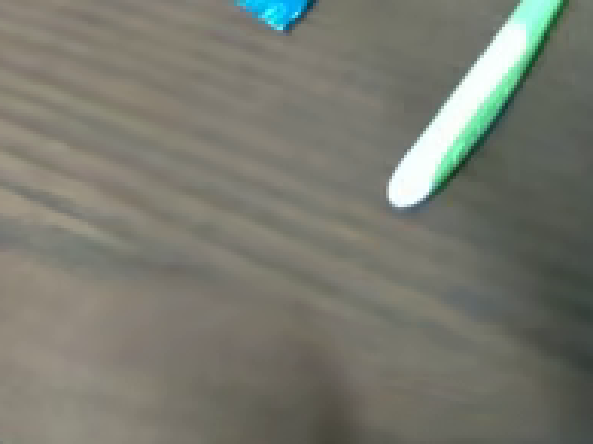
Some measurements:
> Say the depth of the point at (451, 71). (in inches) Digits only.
8.8
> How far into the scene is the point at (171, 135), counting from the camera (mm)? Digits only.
227
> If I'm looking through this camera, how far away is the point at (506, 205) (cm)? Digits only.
20.6
